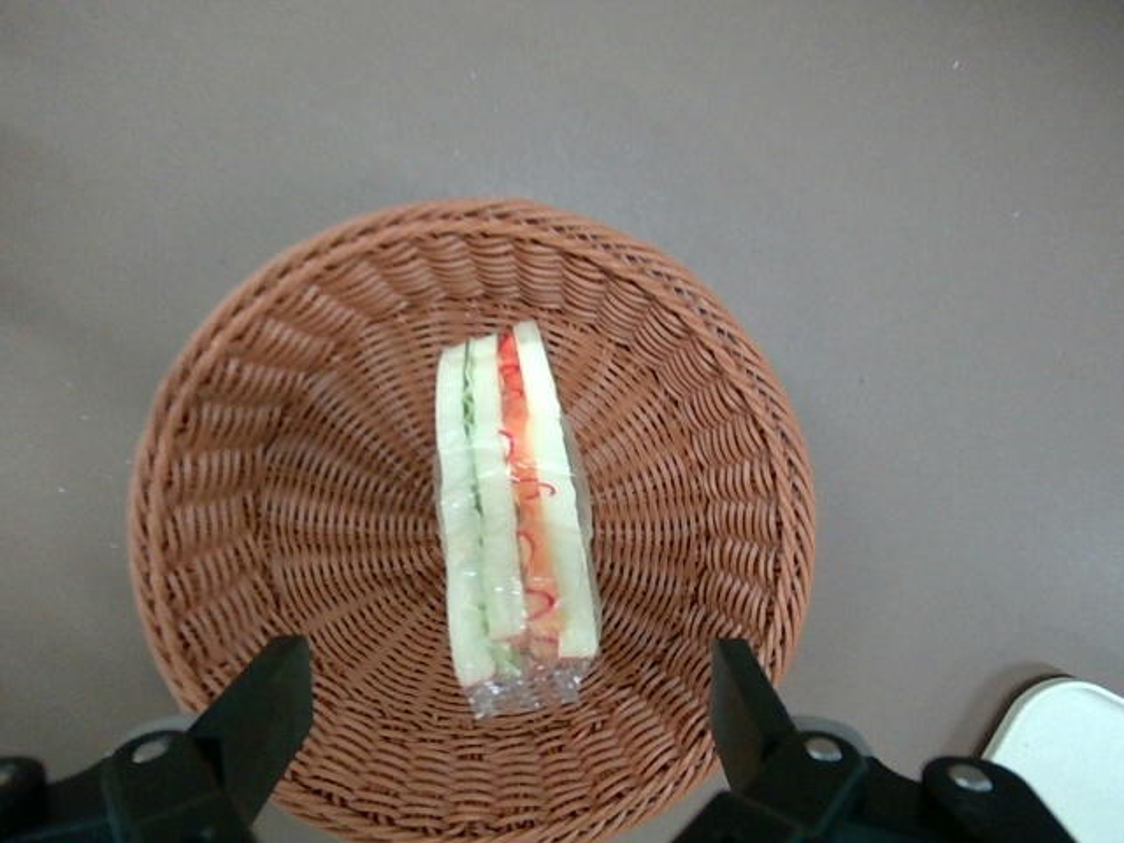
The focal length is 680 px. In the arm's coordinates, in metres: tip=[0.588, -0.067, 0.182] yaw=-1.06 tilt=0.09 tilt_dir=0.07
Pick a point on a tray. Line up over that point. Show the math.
Tray: pixel (1075, 750)
Going straight down, the gripper lands at: (522, 570)
Offset right in the picture ≈ 0.297 m
Offset up in the picture ≈ -0.143 m
Picture right, in the arm's axes = (cos(yaw), sin(yaw)) = (cos(-1.06), sin(-1.06)) = (0.489, -0.872)
Picture up, in the arm's axes = (-sin(yaw), cos(yaw)) = (0.872, 0.489)
Move = offset right × picture right + offset up × picture up = 0.297 × (0.489, -0.872) + (-0.143) × (0.872, 0.489) = (0.021, -0.329) m
Target = tip + move = (0.588, -0.067) + (0.021, -0.329) = (0.609, -0.396) m
Length of the move = √(0.021² + (-0.329)²) = 0.330 m
Lined up before the move (within 0.02 m)? 0.330 ≥ 0.02, so no
